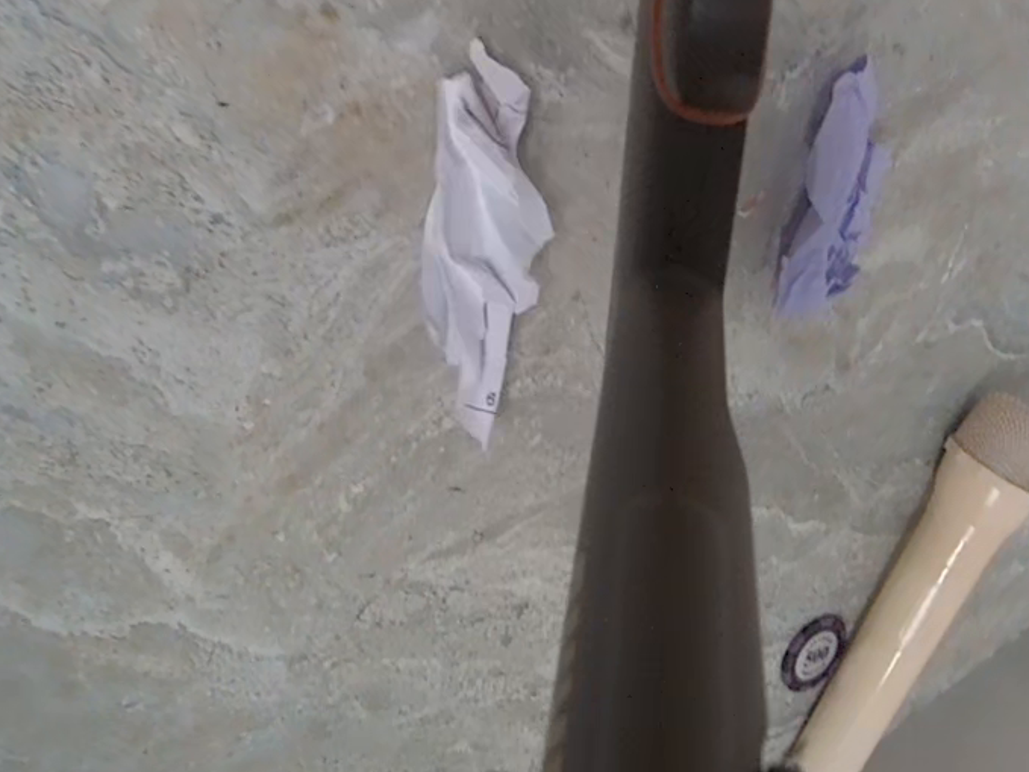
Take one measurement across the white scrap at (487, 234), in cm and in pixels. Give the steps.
True size ≈ 11.5 cm
Edges: (465, 431), (506, 65)
Apparent size = √((506 - 465)² + (431 - 65)²) = 368 px
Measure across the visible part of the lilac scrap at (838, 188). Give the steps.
True size ≈ 9.2 cm
Edges: (803, 315), (872, 67)
Apparent size = √((872 - 803)² + (315 - 67)²) = 257 px
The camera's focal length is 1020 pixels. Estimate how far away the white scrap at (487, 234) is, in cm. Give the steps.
Distance from the camera = focal length · true size / apparent size = 1020 · 11.5 / 368 = 31.9 cm
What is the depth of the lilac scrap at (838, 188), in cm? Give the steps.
Distance from the camera = focal length · true size / apparent size = 1020 · 9.2 / 257 = 36.5 cm
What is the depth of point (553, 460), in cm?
36.9
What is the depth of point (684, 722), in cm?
8.6
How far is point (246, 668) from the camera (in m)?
0.331
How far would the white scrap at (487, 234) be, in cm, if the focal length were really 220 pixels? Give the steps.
Distance from the camera = focal length · true size / apparent size = 220 · 11.5 / 368 = 6.9 cm
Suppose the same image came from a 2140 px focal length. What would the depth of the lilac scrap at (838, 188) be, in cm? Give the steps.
Distance from the camera = focal length · true size / apparent size = 2140 · 9.2 / 257 = 76.6 cm
